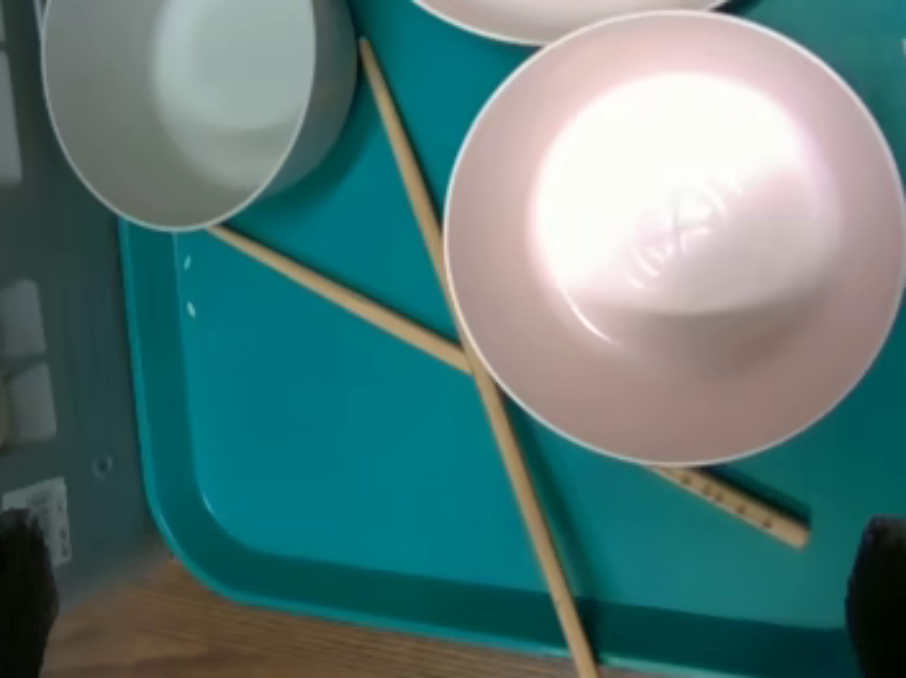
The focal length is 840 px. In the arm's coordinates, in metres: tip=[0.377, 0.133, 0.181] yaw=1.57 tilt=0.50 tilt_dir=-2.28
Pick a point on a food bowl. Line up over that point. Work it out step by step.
Food bowl: at (678, 227)
Going straight down, the gripper lands at: (673, 308)
Error right in the picture ~ 0.000 m
Error up in the picture ~ 0.025 m
Picture right, in the arm's axes = (cos(yaw), sin(yaw)) = (cos(1.57), sin(1.57)) = (0.001, 1.000)
Picture up, in the arm's axes = (-sin(yaw), cos(yaw)) = (-1.000, 0.001)
Move = error right * picture right + error up * picture up = 0.000 * (0.001, 1.000) + 0.025 * (-1.000, 0.001) = (-0.025, 0.000) m
Goal = tip + move = (0.377, 0.133) + (-0.025, 0.000) = (0.352, 0.133) m
Length of the move = sqrt((-0.025)**2 + 0.000**2) = 0.025 m
Lined up already (within 0.02 m)? 0.025 >= 0.02, so no
